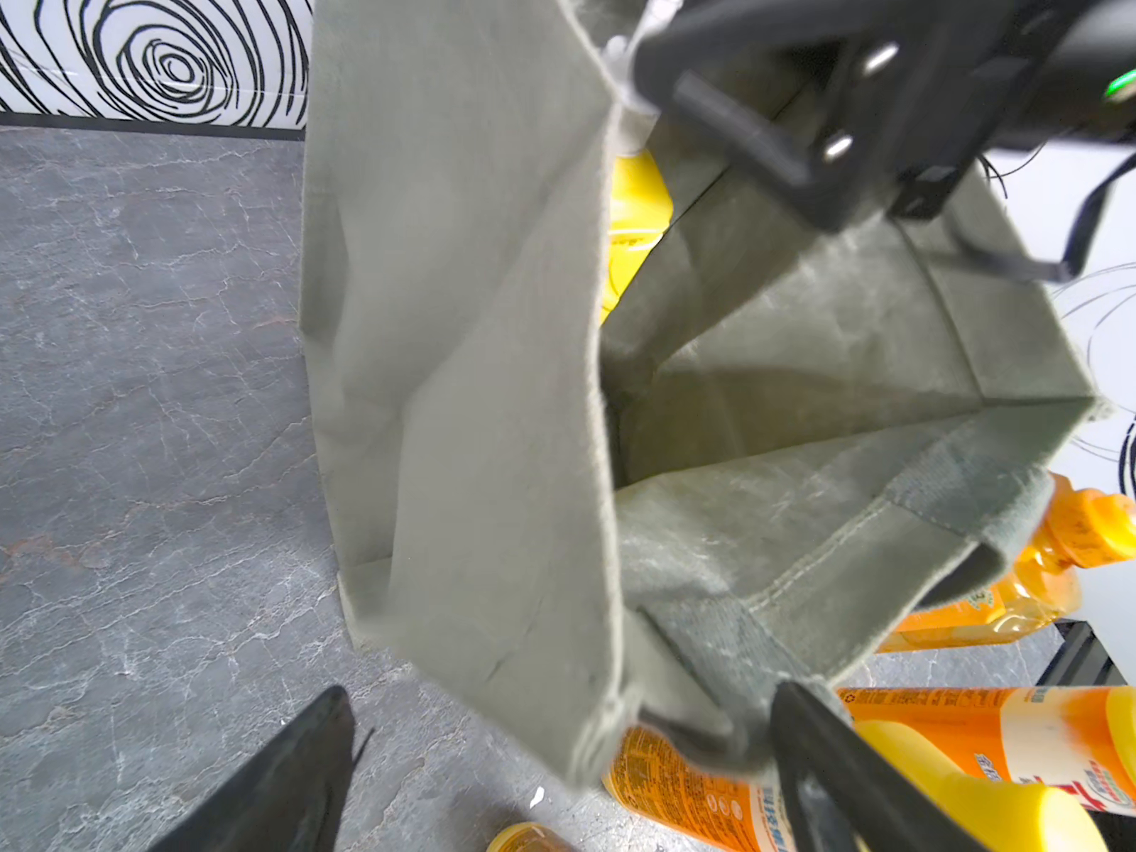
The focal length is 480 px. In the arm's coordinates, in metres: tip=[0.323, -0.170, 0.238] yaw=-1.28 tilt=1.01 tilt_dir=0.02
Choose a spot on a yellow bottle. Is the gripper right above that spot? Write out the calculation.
Yellow bottle: at (1093, 530)
Going straight down, the gripper lands at: (408, 699)
Offset right in the image ≈ 0.295 m
Offset up in the image ≈ 0.070 m
Image right, in the arm's axes = (cos(yaw), sin(yaw)) = (cos(-1.28), sin(-1.28)) = (0.287, -0.958)
Image up, in the arm's axes = (-sin(yaw), cos(yaw)) = (0.958, 0.287)
Move = offset right × image right + offset up × image up = 0.295 × (0.287, -0.958) + 0.070 × (0.958, 0.287) = (0.152, -0.263) m
New position = tip + move = (0.323, -0.170) + (0.152, -0.263) = (0.475, -0.433) m
Length of the move = √(0.152² + (-0.263)²) = 0.304 m
Lined up (within 0.02 m)? 0.304 ≥ 0.02, so no
